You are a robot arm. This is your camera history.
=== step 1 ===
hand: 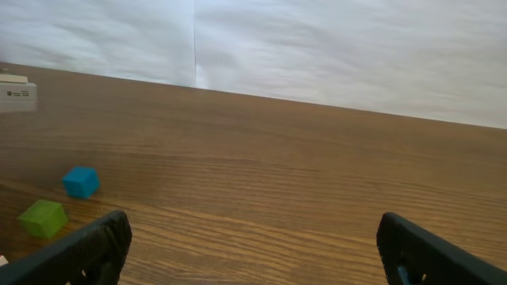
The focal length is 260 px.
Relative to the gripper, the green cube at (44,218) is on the left.
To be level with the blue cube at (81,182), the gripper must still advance 18 cm.
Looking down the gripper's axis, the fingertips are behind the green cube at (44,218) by 12 cm.
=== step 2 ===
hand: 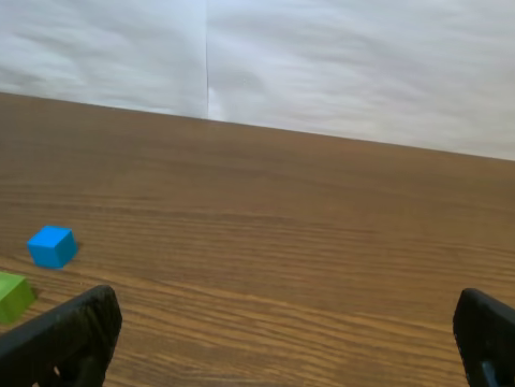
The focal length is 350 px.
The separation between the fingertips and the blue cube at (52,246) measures 30 cm.
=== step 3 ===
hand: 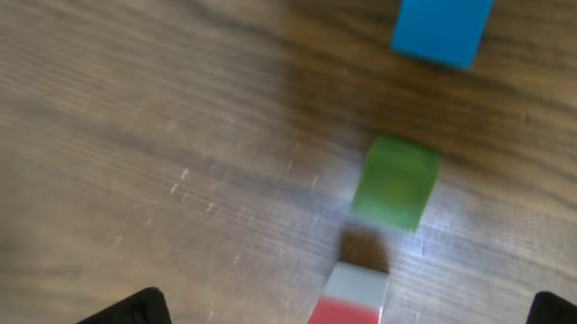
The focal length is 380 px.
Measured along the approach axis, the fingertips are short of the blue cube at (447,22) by 5 cm.
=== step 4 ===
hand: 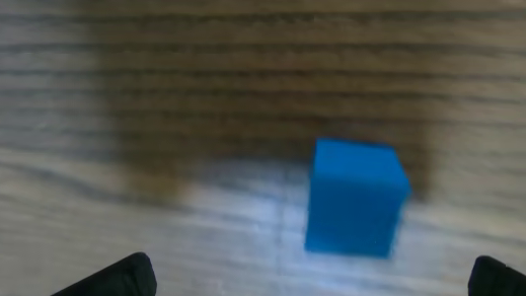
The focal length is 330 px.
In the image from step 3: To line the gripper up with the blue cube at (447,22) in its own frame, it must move 7 cm up.
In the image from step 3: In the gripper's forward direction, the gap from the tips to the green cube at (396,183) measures 5 cm.
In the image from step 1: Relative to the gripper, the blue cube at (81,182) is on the left.
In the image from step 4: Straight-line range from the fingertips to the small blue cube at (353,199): 3 cm.
